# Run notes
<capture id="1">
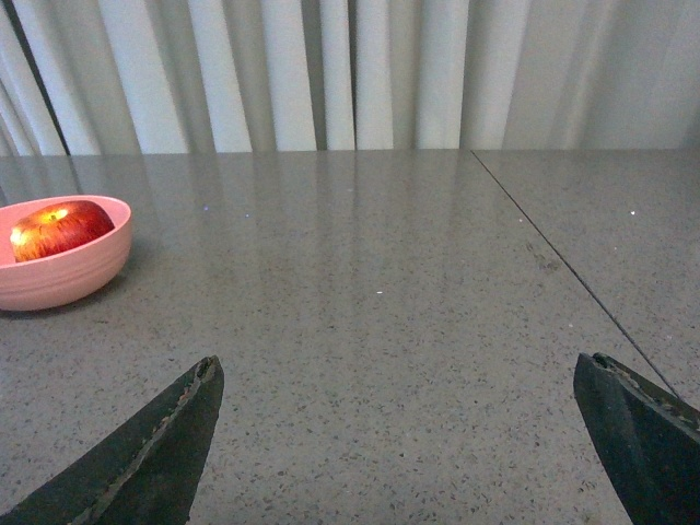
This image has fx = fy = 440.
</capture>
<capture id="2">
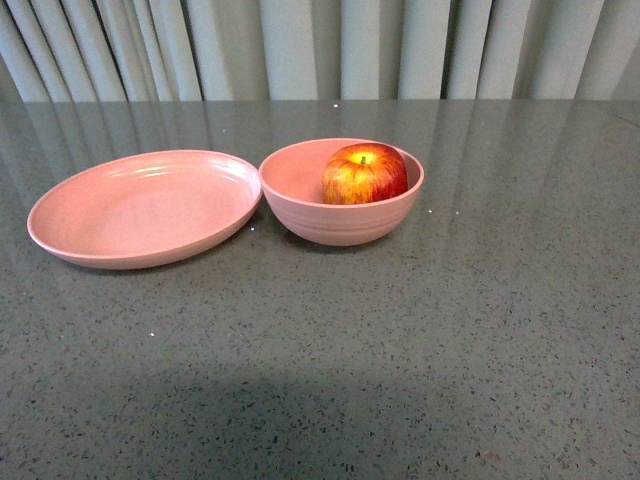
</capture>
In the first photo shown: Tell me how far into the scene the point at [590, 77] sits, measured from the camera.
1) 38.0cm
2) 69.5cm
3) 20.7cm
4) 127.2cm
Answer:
2)
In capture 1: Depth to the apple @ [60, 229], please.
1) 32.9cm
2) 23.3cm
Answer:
1)
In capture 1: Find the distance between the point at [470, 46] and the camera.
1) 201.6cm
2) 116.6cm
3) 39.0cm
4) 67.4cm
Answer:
4)
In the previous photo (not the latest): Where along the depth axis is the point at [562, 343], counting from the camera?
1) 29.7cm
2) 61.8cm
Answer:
1)
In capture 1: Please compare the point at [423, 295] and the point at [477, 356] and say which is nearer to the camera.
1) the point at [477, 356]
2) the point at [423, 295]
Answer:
1)
